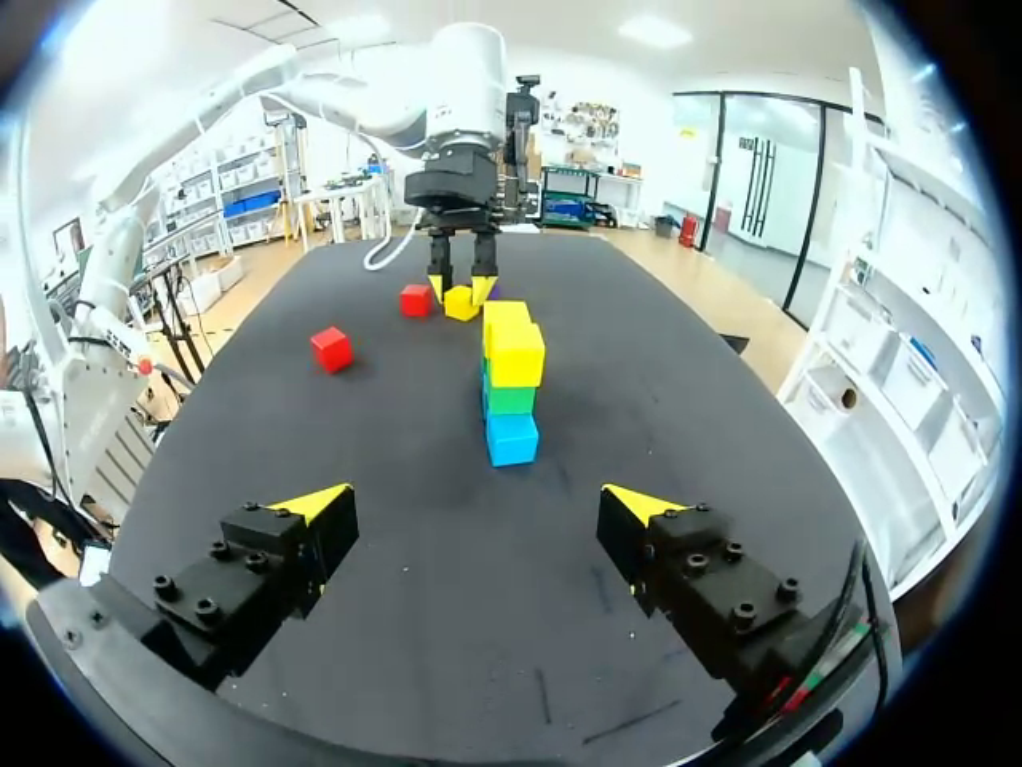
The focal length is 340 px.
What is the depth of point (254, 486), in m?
0.199
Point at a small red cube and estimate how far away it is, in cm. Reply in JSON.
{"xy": [331, 347], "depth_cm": 30.1}
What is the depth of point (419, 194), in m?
0.296
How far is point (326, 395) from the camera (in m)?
0.285
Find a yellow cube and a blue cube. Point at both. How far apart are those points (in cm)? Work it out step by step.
Yellow cube: pixel (516, 350), depth ≈ 19.4 cm
Blue cube: pixel (513, 435), depth ≈ 21.9 cm
Difference in the image plane ≈ 5.4 cm
Depth difference = 21.9 - 19.4 = 2.5 cm
Total distance = √(difference in the image plane² + depth difference²) = √(5.4² + 2.5²) = 6.0 cm
